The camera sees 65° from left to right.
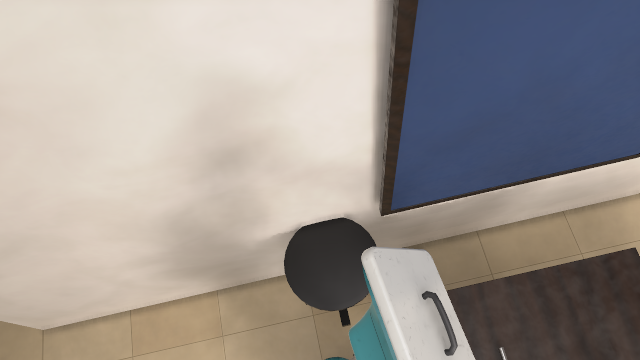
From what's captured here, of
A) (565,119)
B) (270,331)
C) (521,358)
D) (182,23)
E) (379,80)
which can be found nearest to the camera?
(182,23)

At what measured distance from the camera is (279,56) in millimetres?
1012

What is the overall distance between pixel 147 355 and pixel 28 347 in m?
0.62

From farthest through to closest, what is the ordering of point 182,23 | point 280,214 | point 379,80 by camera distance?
point 280,214 > point 379,80 > point 182,23

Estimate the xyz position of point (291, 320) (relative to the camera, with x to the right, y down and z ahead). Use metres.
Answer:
(-0.139, 0.686, 2.466)

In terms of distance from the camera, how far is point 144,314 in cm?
253.8

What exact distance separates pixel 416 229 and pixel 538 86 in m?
1.19

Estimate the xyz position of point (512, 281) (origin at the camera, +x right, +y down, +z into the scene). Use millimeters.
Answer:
(637, 336, 1672)

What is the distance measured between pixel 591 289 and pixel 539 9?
3.511 ft

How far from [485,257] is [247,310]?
3.969 feet

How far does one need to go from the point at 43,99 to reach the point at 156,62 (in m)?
0.24

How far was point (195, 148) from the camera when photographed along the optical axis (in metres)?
1.26

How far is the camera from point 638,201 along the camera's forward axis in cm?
255.7

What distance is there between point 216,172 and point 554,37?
0.90 metres

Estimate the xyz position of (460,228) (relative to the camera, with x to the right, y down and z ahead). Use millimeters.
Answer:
(685, 236, 2462)

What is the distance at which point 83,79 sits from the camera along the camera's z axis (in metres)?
0.95

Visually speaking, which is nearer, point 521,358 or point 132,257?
point 521,358

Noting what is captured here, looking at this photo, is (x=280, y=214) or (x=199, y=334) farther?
(x=199, y=334)

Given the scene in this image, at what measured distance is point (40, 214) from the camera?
1.41 m

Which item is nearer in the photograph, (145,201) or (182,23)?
(182,23)

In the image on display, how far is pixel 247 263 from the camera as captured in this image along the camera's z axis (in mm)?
2248

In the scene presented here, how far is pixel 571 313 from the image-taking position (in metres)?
1.62

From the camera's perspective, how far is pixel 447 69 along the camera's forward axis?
1077mm
